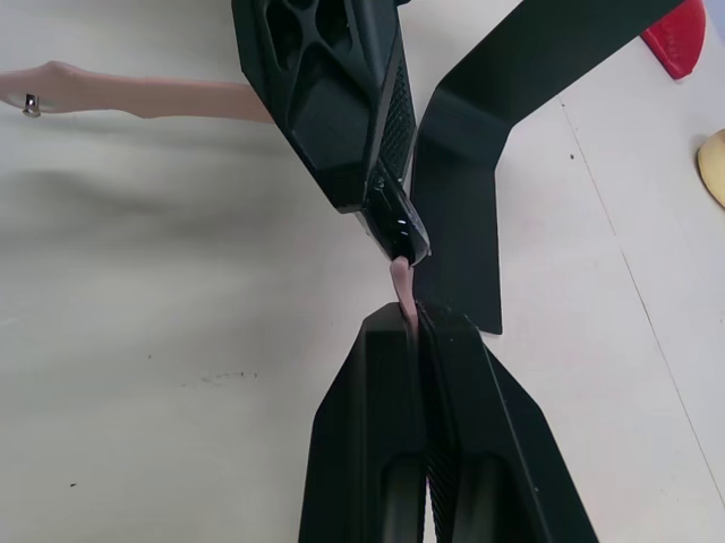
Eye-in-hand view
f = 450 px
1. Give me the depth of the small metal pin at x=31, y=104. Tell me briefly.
Roughly 0.128 metres from the viewpoint.
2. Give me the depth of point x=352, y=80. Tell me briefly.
Roughly 0.072 metres from the viewpoint.
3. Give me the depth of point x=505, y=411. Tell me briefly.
Roughly 0.064 metres from the viewpoint.
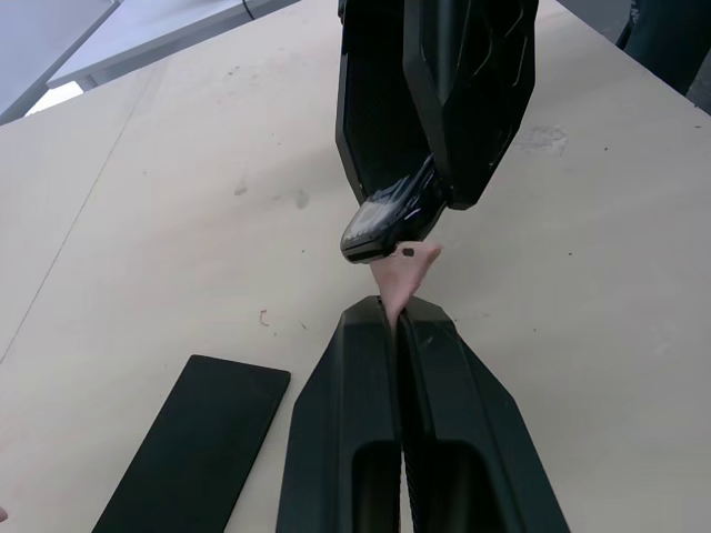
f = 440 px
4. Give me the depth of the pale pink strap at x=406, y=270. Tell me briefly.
Roughly 0.085 metres from the viewpoint.
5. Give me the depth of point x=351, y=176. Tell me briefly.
Roughly 0.126 metres from the viewpoint.
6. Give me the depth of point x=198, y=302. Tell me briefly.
Roughly 0.229 metres from the viewpoint.
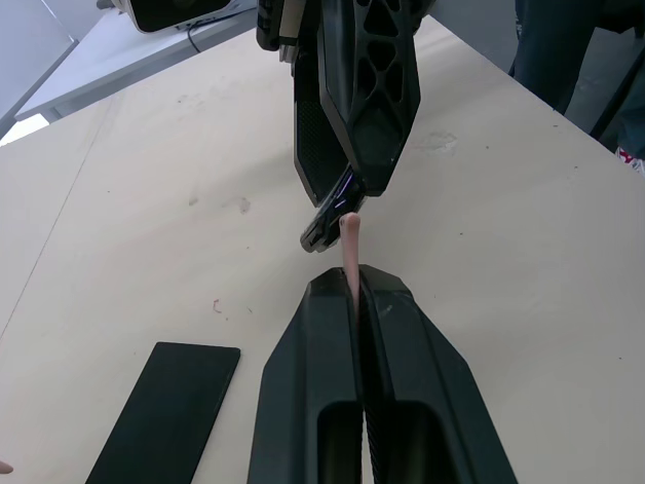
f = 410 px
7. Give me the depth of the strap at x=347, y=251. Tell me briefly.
Roughly 0.091 metres from the viewpoint.
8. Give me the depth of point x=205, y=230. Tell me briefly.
Roughly 0.275 metres from the viewpoint.
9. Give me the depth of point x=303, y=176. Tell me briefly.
Roughly 0.161 metres from the viewpoint.
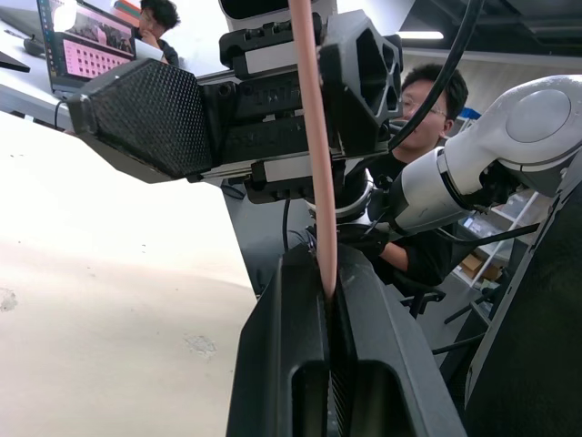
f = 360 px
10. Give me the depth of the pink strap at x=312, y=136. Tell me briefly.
Roughly 0.064 metres from the viewpoint.
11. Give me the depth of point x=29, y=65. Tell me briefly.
Roughly 0.924 metres from the viewpoint.
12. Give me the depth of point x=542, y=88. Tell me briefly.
Roughly 0.234 metres from the viewpoint.
